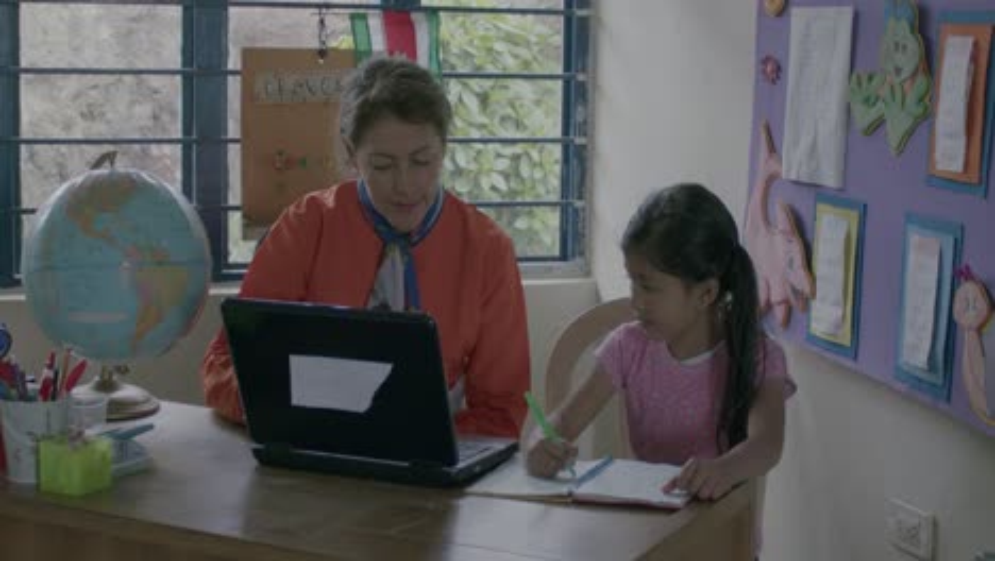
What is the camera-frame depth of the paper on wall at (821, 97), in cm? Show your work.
Opposite edges: (822, 6), (811, 183)
Physical size parallel to the image plane ≈ 32.6 cm
Apparent size = √((822 - 811)² + (183 - 6)²) = 177 px
Focal length ≈ 1520 px
Depth = focal length · physical size / apparent size = 1520 · 32.6 / 177 = 280.0 cm
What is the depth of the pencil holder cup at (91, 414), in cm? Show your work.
Opposite edges: (69, 412), (106, 412)
Physical size parallel to the image plane ≈ 5.7 cm
Apparent size = 106 - 69 = 37 px
Depth = focal length · physical size / apparent size = 1520 · 5.7 / 37 = 234.2 cm
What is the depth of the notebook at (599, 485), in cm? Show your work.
Opposite edges: (473, 483), (688, 498)
Physical size parallel to the image plane ≈ 29.1 cm
Apparent size = √((688 - 473)² + (498 - 483)²) = 216 px
Depth = focal length · physical size / apparent size = 1520 · 29.1 / 216 = 204.8 cm
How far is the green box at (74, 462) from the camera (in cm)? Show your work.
Opposite edges: (36, 466), (112, 466)
Physical size parallel to the image plane ≈ 10.3 cm
Apparent size = 112 - 36 = 76 px
Depth = focal length · physical size / apparent size = 1520 · 10.3 / 76 = 206.0 cm
